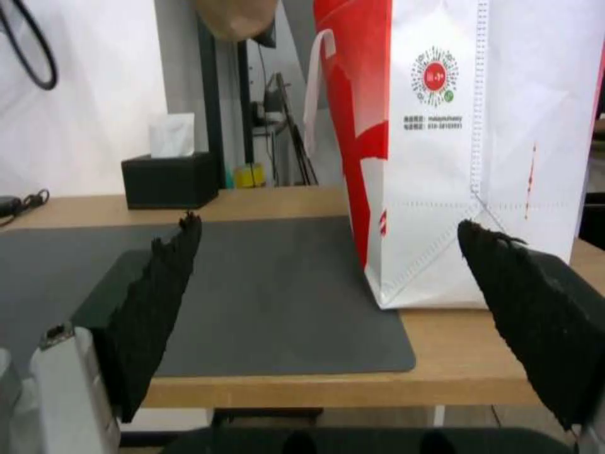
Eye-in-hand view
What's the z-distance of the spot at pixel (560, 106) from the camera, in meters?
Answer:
I'd say 0.304 m.
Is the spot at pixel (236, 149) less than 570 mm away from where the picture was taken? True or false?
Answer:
False.
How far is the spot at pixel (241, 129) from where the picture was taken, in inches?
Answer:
Maybe 58.6 in.
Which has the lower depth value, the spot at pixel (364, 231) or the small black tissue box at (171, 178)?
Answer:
That would be the spot at pixel (364, 231).
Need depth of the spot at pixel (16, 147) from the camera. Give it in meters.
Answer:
Approximately 0.946 m.
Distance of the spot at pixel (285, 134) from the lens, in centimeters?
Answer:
Around 281.8 cm.
